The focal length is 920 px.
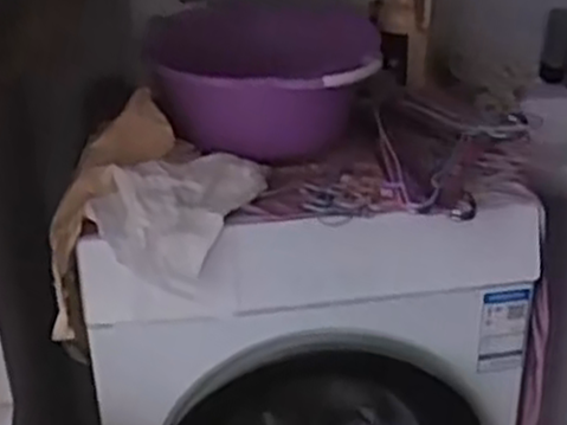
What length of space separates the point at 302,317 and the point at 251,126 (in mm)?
277

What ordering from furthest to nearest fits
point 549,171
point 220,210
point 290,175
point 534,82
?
1. point 534,82
2. point 549,171
3. point 290,175
4. point 220,210

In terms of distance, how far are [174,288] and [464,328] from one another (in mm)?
411

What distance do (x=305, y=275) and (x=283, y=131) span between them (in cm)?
22.2

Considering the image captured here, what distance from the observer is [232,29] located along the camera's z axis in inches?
54.60

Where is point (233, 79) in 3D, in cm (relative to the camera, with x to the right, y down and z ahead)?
(-6.4, -17.1, 119.1)

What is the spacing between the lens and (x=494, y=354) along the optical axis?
130.9 cm

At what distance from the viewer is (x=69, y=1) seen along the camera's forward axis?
1.54 meters

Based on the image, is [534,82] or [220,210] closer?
[220,210]

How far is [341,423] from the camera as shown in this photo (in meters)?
1.63

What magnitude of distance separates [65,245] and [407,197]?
1.403 ft

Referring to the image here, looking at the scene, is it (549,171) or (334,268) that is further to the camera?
(549,171)

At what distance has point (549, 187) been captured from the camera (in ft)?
5.00

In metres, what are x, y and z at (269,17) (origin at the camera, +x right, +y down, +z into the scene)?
(-0.022, -0.293, 1.388)

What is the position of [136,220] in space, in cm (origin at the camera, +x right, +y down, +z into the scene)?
(-17.9, 1.0, 112.1)

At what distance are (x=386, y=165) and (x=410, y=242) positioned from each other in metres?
0.12

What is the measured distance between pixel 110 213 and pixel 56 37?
0.64 m

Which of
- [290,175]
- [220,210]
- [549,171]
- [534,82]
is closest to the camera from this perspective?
[220,210]

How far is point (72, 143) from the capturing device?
6.220ft

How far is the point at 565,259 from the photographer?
5.515 feet

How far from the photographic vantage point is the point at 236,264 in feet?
3.86

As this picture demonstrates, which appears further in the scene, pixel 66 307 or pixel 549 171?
pixel 549 171

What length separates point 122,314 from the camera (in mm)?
1145
